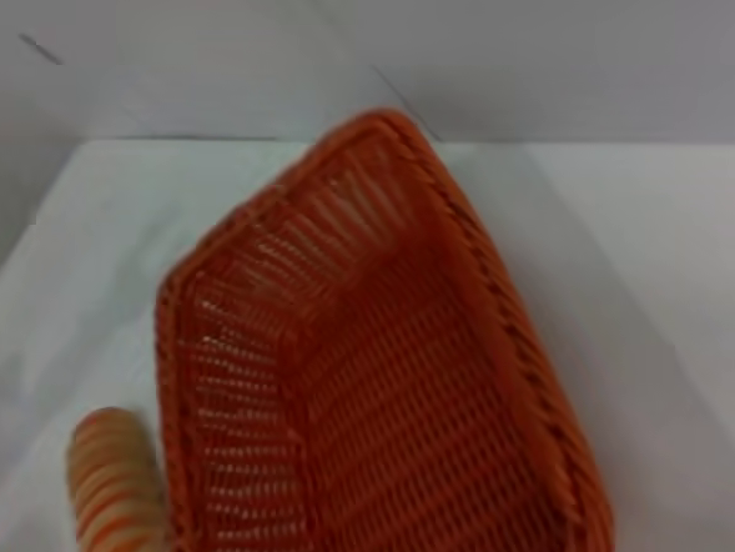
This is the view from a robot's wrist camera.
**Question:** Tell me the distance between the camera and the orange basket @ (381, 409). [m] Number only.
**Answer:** 0.425

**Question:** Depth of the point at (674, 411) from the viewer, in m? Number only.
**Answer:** 0.335

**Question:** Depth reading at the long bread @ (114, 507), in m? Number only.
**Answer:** 0.480

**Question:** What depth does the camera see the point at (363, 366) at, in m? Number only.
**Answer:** 0.449

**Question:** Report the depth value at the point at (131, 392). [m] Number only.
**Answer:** 0.596

